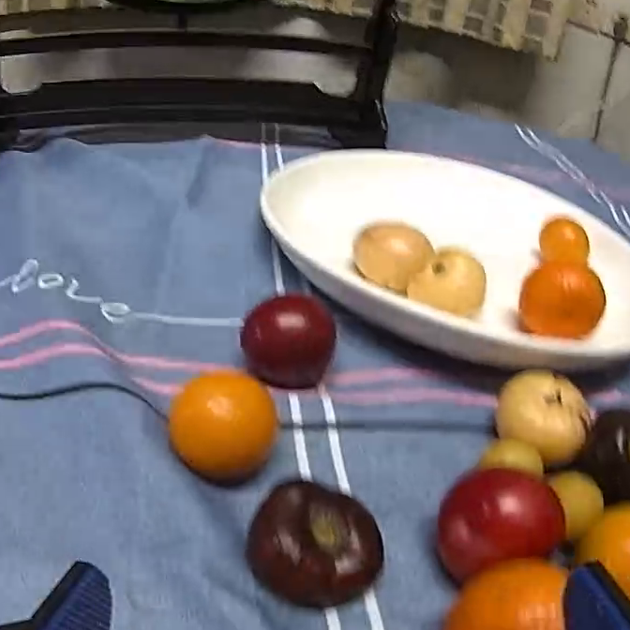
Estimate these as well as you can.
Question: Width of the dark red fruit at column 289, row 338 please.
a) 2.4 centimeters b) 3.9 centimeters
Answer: b

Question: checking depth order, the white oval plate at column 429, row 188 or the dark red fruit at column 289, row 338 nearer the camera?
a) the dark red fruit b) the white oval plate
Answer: a

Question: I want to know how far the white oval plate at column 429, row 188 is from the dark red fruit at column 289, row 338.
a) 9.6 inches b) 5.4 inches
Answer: a

